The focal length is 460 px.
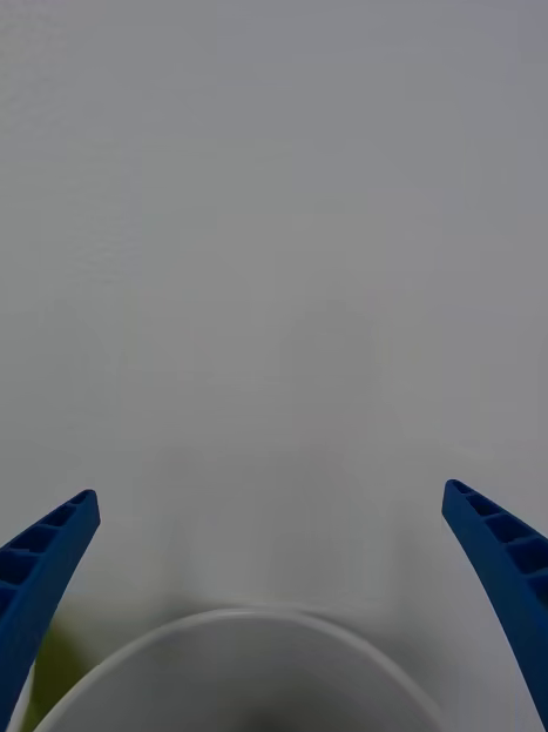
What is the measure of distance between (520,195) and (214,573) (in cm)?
28.6

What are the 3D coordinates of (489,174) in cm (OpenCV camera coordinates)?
(12.8, -11.4, 27.3)

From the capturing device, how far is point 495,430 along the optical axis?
0.853 ft

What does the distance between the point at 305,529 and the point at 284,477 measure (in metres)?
0.032

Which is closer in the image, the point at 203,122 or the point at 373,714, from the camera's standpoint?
the point at 373,714

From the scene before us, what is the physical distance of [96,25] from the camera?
0.914 ft

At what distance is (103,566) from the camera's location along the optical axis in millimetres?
273

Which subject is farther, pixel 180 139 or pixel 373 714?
pixel 180 139

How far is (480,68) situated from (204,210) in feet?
0.613

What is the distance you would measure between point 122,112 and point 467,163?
21.0 cm

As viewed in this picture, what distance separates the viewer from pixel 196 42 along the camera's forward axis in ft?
0.913

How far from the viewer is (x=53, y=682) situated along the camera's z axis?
10.61 inches

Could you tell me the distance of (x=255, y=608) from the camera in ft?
0.870

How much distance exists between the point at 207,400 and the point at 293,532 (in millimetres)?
92

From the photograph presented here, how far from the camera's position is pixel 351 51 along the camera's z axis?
27.8 cm

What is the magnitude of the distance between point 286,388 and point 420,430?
7.9 cm

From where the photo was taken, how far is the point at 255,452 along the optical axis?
10.51 inches

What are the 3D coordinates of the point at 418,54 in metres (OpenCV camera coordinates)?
(0.087, -0.188, 0.277)

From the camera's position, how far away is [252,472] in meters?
0.267

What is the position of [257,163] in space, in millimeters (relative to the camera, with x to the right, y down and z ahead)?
(-10, -121, 277)
